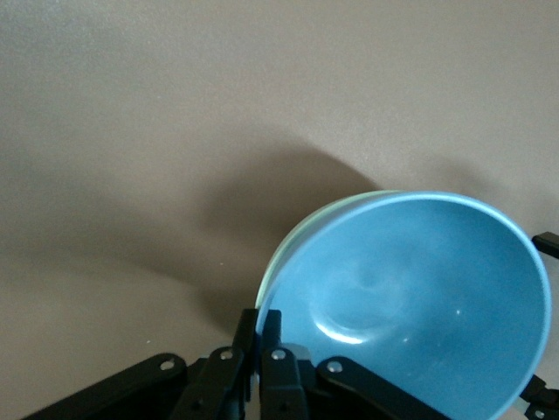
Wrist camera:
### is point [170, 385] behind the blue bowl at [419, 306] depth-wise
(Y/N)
N

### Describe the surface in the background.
A plain greyish-beige surface

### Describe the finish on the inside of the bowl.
It is smooth and glossy, with bright reflections of light.

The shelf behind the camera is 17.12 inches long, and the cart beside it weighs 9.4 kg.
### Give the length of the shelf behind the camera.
17.12 inches

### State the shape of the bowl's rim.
Round

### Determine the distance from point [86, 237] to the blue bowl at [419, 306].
Somewhere around 19 centimeters.

